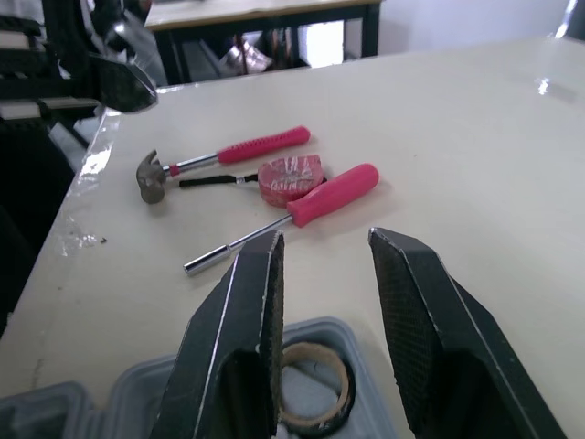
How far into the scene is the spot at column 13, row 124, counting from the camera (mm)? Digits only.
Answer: 200
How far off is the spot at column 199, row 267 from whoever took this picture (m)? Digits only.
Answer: 0.242
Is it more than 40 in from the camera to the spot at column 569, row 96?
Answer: no
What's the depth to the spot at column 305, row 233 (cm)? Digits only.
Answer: 26.5
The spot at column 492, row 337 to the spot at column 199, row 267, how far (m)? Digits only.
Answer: 0.206
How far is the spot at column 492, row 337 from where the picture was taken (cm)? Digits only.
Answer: 6.1
